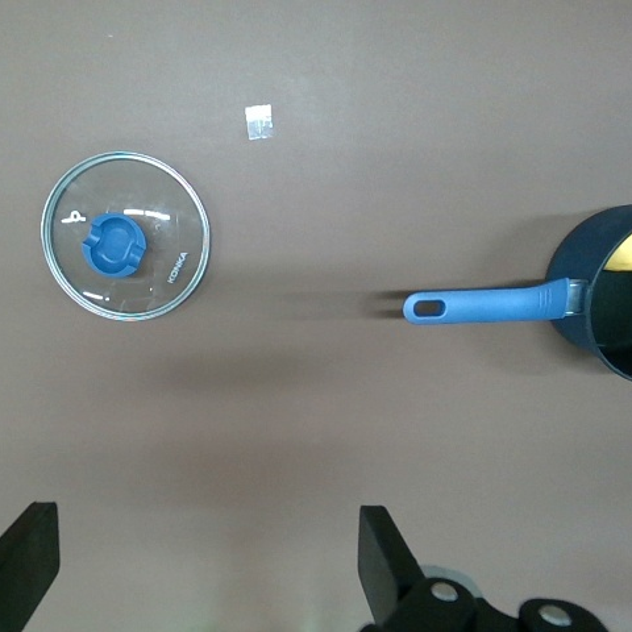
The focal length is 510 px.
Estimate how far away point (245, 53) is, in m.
0.48
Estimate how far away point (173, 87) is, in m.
0.49
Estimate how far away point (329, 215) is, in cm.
51.9
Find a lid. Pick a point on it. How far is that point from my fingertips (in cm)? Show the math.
Where the fingertips would meet: pixel (211, 514), depth ≈ 16.4 cm
Lid: pixel (124, 224), depth ≈ 47.9 cm
Forward = object depth - fingertip depth = 47.9 - 16.4 = 31.5 cm
Right of the fingertips ≈ -10.2 cm
Down from the fingertips ≈ -15.4 cm
Total distance = √(forward² + right² + down²) = √(31.5² + (-10.2)² + (-15.4)²) = 36.5 cm
